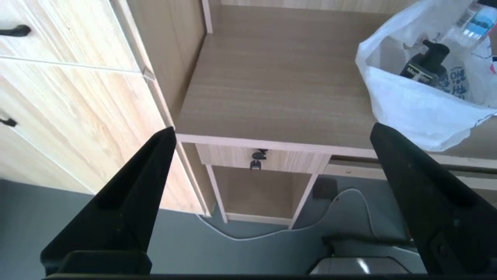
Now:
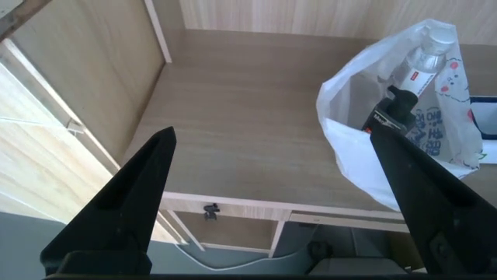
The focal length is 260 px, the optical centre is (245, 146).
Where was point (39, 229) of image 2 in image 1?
[69, 204]
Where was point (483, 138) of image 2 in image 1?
out of view
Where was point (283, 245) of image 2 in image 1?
[301, 217]
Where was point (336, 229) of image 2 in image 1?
[352, 203]
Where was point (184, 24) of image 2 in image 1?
[221, 1]
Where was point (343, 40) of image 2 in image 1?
[368, 15]
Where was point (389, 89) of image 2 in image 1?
[424, 43]
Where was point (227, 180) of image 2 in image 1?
[275, 127]
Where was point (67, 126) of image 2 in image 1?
[143, 72]
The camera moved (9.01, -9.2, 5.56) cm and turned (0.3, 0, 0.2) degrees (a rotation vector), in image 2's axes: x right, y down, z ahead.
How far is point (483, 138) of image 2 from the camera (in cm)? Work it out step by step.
Match in image 1: out of view, so can't triangulate
Depth by eye ≈ 43.2 cm
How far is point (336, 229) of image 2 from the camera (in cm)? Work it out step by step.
Match in image 1: (352, 203)
Lens distortion: small
Without the rotation = (352, 203) rotated by (-0.3, 0, -0.2) degrees = (352, 204)
Parallax in y = 204 - 229 = -25 px
Pixels from centre = 204 - 146 = 58 px
Depth = (focal length × move down - pixels from centre × move ahead) / parallax = (260 × (-9.2) - 58 × 5.56) / (-25) = (-2392 - 322.48) / (-25) = -2714.48 / (-25) = 108.6 cm
